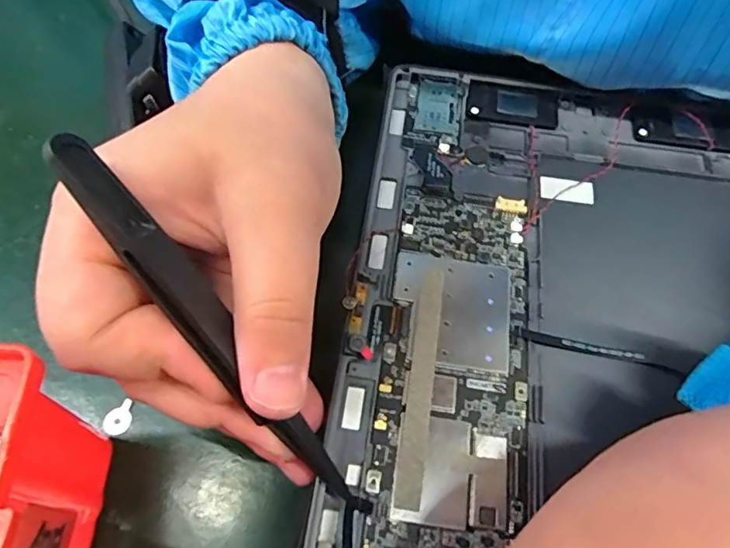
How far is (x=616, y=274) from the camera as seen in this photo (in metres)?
0.190

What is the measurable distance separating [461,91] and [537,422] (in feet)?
0.448

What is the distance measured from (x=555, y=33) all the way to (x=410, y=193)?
8.4 cm

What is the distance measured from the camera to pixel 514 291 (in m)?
0.180

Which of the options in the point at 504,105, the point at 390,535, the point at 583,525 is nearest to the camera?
the point at 583,525

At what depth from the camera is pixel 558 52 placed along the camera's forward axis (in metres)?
0.201

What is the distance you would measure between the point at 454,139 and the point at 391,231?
51mm

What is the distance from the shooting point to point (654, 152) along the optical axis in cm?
21.3

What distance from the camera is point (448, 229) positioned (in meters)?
0.191

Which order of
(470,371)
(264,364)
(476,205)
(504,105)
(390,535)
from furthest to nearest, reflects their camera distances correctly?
(504,105) > (476,205) > (470,371) > (390,535) > (264,364)

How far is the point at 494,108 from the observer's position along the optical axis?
0.218 meters

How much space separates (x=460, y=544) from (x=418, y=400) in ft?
0.130

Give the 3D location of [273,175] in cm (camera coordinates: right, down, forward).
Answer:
(-2.3, -2.4, 13.1)

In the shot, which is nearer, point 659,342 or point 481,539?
point 481,539

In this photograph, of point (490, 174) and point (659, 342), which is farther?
point (490, 174)

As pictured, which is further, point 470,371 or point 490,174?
point 490,174

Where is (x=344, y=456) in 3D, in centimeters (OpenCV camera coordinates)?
(-0.6, 5.3, 15.6)

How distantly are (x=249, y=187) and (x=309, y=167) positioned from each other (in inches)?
0.64

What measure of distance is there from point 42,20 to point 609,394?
333mm

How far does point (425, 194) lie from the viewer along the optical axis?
198mm

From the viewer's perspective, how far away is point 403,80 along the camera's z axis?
22.5 cm

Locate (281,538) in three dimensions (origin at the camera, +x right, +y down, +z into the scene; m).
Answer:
(-0.026, 0.083, 0.168)

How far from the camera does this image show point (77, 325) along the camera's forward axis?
0.120 m
